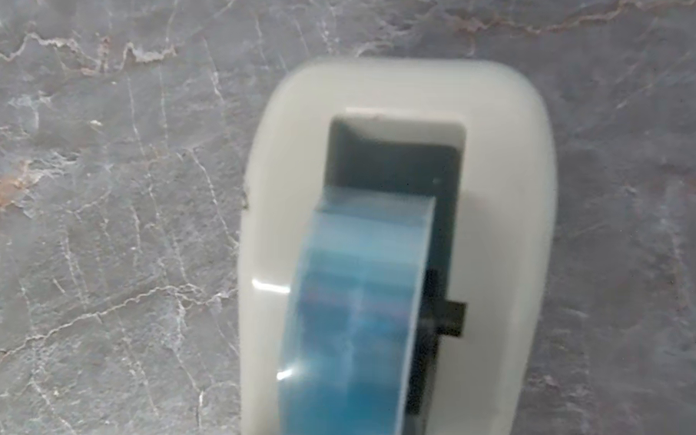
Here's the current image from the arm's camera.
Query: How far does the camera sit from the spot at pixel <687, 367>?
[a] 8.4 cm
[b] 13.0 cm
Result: [b]
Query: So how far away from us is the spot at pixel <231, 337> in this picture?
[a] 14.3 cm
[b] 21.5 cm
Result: [a]
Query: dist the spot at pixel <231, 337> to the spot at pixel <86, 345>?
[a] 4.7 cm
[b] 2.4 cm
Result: [a]
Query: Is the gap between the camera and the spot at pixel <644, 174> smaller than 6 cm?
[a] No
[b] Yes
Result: [a]
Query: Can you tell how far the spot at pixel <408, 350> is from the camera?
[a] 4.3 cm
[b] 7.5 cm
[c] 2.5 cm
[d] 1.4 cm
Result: [b]
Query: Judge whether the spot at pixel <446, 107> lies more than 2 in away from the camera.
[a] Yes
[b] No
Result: [a]
